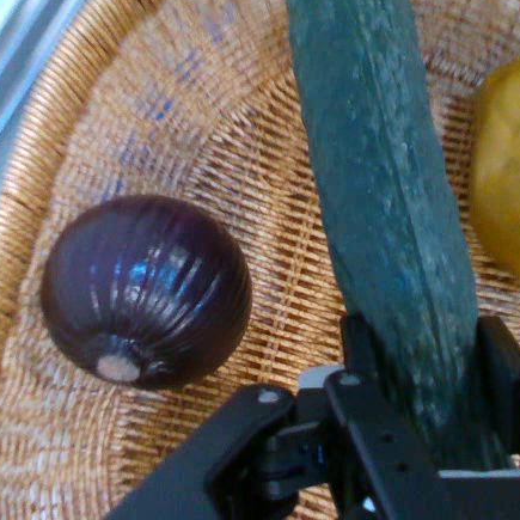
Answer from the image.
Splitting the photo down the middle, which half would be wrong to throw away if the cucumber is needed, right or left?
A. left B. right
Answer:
B. right
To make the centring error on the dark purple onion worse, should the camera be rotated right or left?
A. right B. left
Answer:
A. right
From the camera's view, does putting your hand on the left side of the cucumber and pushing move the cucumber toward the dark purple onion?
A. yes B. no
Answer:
B. no
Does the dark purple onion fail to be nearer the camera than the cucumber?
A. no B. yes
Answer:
B. yes
